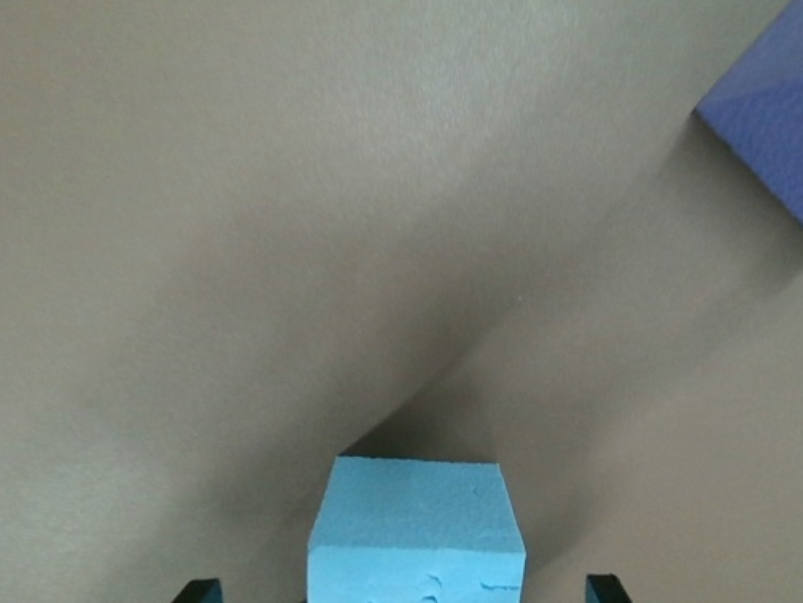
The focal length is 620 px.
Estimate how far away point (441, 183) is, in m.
0.195
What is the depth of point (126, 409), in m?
0.211
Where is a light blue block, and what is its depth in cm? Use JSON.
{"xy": [415, 548], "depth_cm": 16.8}
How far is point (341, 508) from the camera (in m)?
0.185
